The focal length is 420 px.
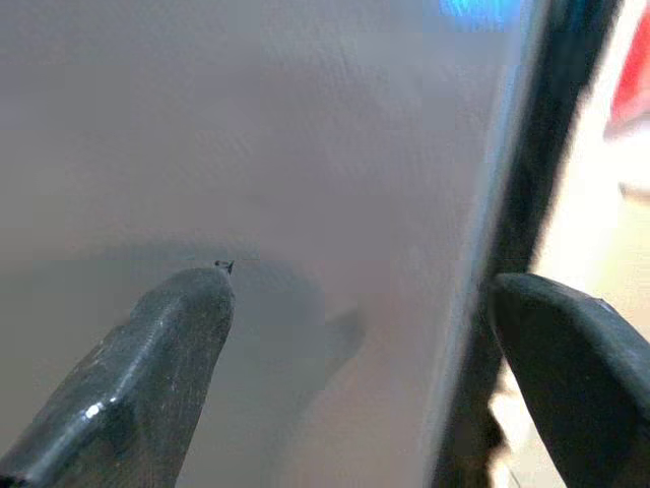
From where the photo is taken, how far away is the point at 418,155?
0.120 m

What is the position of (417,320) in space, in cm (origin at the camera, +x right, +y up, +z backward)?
(3.1, -2.6, -14.5)

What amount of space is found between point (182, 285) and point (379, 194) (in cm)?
6.5

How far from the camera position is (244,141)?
114mm

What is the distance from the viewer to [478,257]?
0.470 ft

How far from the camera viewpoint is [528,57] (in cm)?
12.1

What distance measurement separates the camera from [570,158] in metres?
0.131

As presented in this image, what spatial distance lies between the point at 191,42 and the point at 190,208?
0.044 meters

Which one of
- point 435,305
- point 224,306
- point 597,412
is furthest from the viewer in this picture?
point 435,305

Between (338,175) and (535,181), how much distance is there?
67mm

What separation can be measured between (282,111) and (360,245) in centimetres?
4.5

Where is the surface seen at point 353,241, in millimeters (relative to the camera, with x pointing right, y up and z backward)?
(7, 1, -126)

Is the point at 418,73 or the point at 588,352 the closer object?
the point at 588,352

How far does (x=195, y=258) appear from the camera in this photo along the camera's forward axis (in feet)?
0.403

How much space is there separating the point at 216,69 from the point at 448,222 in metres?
0.083

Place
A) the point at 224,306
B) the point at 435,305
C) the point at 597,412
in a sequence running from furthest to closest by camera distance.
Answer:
the point at 435,305 → the point at 224,306 → the point at 597,412

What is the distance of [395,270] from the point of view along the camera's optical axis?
137 millimetres

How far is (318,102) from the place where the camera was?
4.41 inches

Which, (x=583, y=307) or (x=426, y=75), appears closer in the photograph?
(x=583, y=307)

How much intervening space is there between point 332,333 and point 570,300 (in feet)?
0.250

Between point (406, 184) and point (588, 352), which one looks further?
point (406, 184)

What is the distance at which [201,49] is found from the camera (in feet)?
0.343

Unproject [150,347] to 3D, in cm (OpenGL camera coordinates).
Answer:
(-2.7, -1.5, -6.3)
